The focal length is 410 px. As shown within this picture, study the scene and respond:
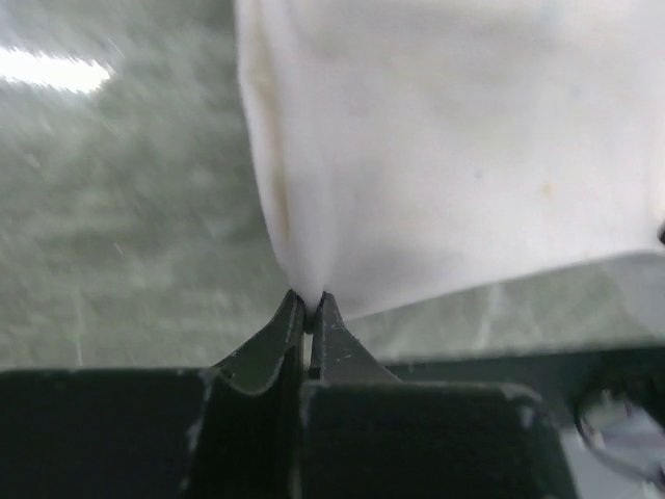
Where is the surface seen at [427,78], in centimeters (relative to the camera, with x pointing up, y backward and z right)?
(6.6, -15.5, 3.7)

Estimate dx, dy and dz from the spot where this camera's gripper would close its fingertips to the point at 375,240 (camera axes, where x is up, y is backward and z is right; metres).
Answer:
(0.023, -0.038, 0.026)

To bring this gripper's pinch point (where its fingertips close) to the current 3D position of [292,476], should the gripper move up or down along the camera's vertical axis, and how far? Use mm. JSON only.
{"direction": "down", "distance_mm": 23}

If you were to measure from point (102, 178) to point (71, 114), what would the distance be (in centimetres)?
2.4

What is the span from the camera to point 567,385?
0.36 m

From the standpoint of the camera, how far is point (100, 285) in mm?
175

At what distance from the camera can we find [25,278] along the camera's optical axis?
0.16 m

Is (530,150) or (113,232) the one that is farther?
(530,150)

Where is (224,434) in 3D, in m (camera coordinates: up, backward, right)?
(-0.019, -0.043, -0.011)

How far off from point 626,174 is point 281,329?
199 millimetres

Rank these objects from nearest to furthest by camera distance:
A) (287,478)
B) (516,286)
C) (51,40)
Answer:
(287,478) < (51,40) < (516,286)

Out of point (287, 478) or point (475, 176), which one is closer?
point (287, 478)

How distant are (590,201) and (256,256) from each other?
171mm

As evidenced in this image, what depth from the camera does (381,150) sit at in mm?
168

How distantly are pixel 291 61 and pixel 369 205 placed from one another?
6.7 cm

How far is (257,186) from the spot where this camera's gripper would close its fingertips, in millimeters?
55

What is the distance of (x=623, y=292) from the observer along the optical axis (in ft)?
0.98

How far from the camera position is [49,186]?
146 millimetres

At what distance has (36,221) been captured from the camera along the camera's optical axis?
15.2 centimetres

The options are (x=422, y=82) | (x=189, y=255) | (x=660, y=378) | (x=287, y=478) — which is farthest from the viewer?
(x=660, y=378)

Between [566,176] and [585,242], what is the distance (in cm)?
4.7

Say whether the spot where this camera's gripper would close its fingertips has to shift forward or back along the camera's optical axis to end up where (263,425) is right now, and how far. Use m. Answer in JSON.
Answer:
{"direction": "back", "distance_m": 0.100}

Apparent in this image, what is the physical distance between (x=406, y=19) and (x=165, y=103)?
0.09 metres

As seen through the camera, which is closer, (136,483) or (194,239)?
(136,483)

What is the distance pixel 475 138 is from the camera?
17.4cm

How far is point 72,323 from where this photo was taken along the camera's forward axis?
0.18m

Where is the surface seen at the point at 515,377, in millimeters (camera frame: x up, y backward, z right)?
(-101, -325, 149)
